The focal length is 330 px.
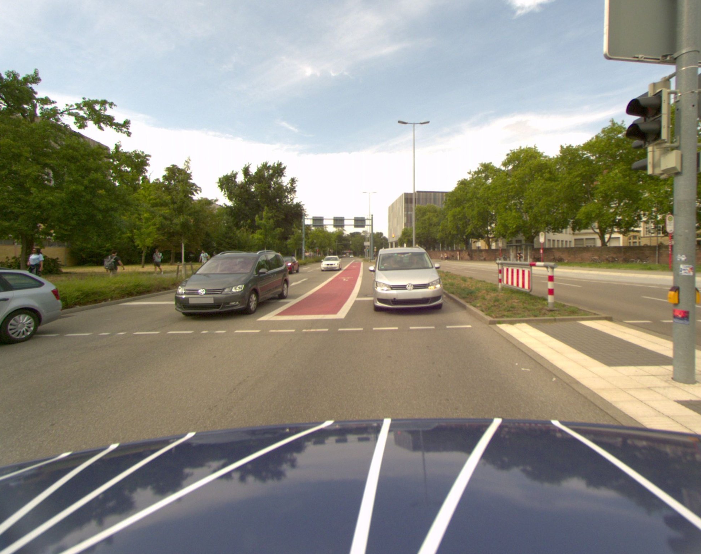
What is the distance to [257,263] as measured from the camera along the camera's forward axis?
9.93m

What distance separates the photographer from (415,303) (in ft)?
26.8

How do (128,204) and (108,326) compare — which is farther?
(128,204)

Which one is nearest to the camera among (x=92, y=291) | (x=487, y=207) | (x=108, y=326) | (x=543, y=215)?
(x=108, y=326)

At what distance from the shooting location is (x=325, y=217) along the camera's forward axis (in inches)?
2048

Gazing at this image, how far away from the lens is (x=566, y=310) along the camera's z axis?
26.6ft

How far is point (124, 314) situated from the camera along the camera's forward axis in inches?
422

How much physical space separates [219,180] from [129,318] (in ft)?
178

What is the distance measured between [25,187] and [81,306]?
12275 mm

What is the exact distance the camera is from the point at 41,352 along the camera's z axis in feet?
22.5

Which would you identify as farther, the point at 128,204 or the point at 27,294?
the point at 128,204

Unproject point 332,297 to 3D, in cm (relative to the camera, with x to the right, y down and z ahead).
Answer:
(-60, 74, 1292)

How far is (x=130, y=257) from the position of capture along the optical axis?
41.5 metres

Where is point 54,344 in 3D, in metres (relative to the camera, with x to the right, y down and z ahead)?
(-5.84, 1.32, 7.42)

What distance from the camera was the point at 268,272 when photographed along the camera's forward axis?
10402 millimetres

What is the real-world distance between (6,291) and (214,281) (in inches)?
138

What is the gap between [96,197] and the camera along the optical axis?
63.6 feet

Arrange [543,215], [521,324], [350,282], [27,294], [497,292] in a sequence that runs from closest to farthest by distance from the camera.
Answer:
[521,324] < [27,294] < [497,292] < [350,282] < [543,215]

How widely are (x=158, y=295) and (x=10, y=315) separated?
7865 millimetres

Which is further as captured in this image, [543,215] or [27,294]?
[543,215]

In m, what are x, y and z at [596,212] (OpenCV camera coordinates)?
(27.51, -7.14, 32.99)

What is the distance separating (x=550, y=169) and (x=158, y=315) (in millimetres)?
50675

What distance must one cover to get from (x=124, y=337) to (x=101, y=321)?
279 centimetres
